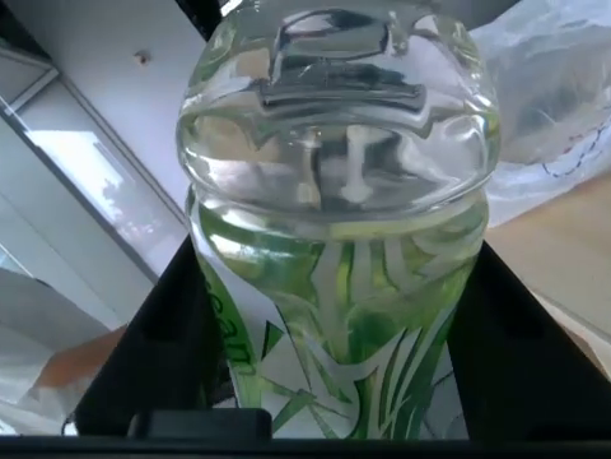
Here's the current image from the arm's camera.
Camera-to-pixel (595, 272) range?
287 millimeters.
What's the depth of pixel (589, 329) in this frame?
256 millimeters.
For this image, determine the depth of pixel (569, 42).
479 millimeters.
I'd like the distance from the camera to pixel (505, 82).
527 millimeters.
From the camera, how far is pixel (578, 151)?
372 millimeters.
Looking at this photo, would you say pixel (601, 351) is nearer to the camera than pixel (577, 123)? Yes or no?
Yes.
